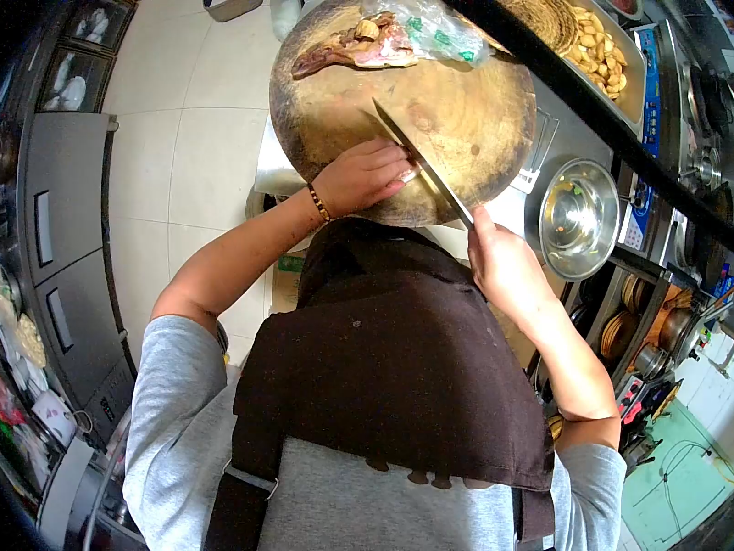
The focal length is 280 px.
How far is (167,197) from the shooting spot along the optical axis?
1.103m

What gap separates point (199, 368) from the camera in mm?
213

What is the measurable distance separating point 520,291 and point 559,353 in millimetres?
87

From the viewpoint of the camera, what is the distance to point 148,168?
1017 mm

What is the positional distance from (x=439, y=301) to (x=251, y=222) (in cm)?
22.7

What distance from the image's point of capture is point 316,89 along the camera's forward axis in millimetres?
322

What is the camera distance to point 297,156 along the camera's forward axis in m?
0.359

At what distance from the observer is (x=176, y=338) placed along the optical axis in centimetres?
21.8

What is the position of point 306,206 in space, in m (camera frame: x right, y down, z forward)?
(-0.074, -0.084, 0.330)

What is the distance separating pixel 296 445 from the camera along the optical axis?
0.149m

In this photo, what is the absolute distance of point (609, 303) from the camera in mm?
1035

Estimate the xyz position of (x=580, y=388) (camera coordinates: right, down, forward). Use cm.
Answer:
(23.9, 12.9, 23.0)

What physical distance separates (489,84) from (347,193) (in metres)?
0.288

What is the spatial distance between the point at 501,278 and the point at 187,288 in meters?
0.328

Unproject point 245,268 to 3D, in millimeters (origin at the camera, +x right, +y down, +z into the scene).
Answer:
(-144, -9, 311)

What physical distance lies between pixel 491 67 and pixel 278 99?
0.326 meters

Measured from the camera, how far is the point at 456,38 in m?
0.254
